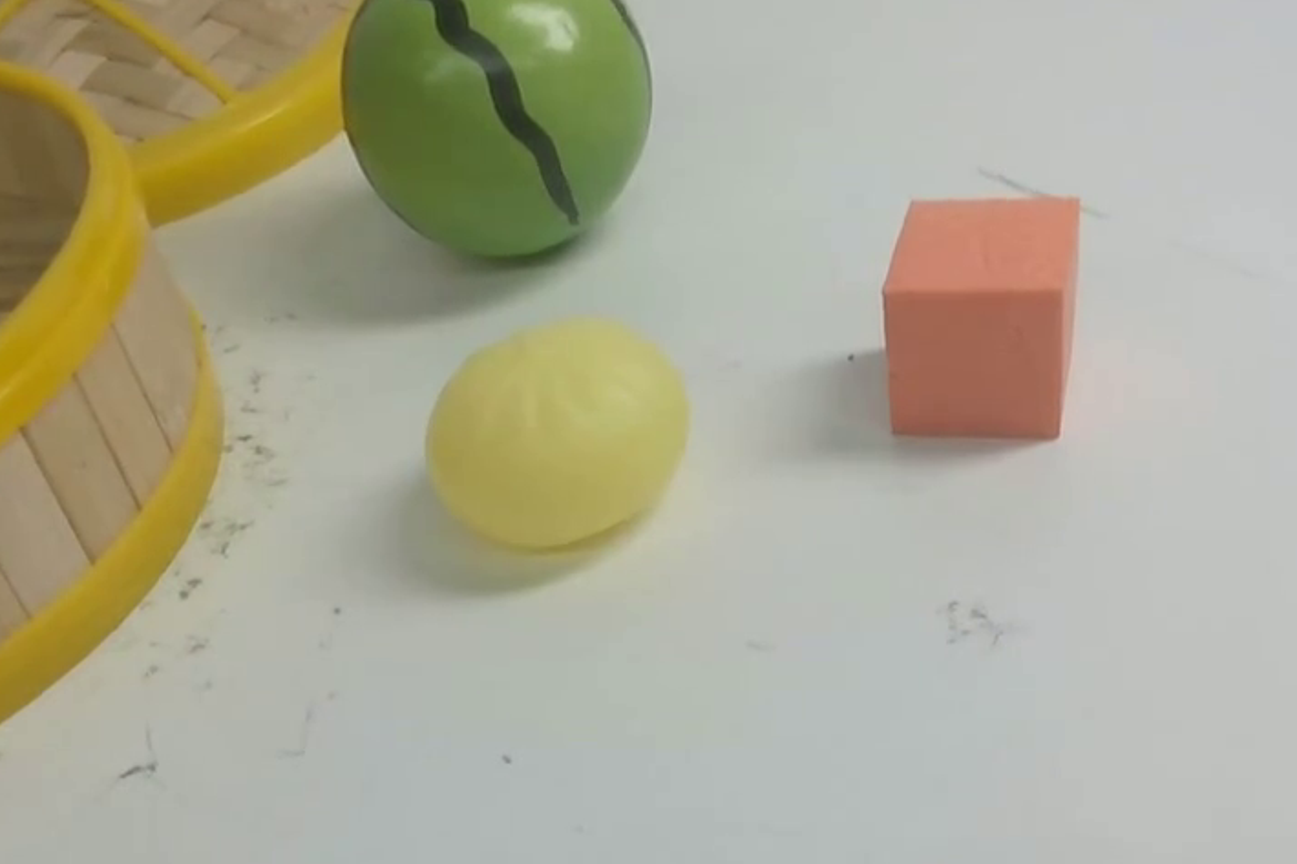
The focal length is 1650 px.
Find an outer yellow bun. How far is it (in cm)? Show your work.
Pixel: (558, 433)
Opposite edges: (430, 481), (685, 396)
Size in pixels = sqrt((685 - 430)^2 + (481 - 396)^2) = 269 px
Real size ≈ 5.2 cm
Distance = focal length * real size / size in pixels = 1650 * 5.2 / 269 = 31.9 cm
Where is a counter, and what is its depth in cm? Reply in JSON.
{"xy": [649, 777], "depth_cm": 28.5}
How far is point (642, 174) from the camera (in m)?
0.43
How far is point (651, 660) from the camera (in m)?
0.30
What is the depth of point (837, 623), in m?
0.30
